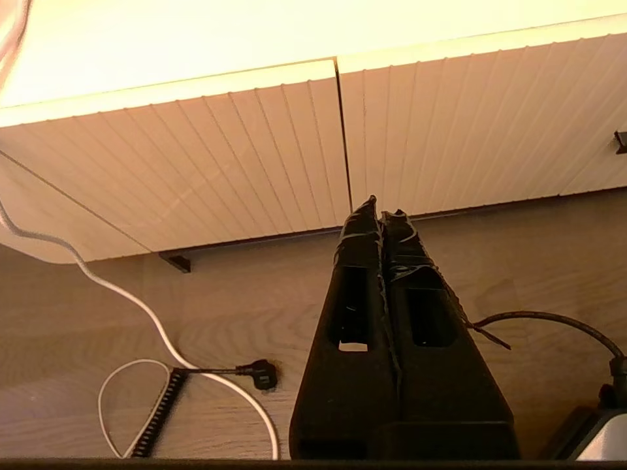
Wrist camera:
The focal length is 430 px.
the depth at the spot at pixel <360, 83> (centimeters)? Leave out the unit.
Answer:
34.6
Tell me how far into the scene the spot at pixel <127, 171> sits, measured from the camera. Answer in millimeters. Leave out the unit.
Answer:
435
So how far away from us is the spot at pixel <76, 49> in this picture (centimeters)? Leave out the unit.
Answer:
36.9
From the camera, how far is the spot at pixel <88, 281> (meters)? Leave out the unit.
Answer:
0.933
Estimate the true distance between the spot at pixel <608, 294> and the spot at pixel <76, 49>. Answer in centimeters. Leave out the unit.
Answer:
83.3
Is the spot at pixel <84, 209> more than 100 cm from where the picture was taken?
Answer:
No.
